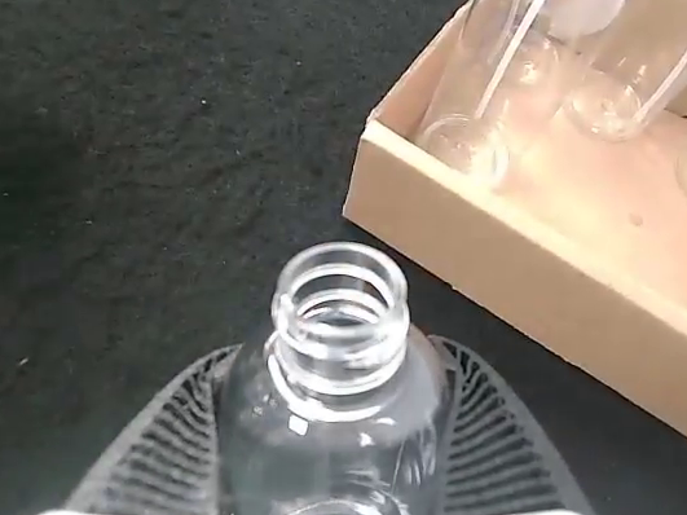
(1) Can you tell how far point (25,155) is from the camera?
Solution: 8.2 inches.
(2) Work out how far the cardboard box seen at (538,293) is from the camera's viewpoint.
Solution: 7.4 inches.
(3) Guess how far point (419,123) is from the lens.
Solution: 8.9 inches.
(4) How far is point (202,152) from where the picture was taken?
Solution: 8.5 inches.
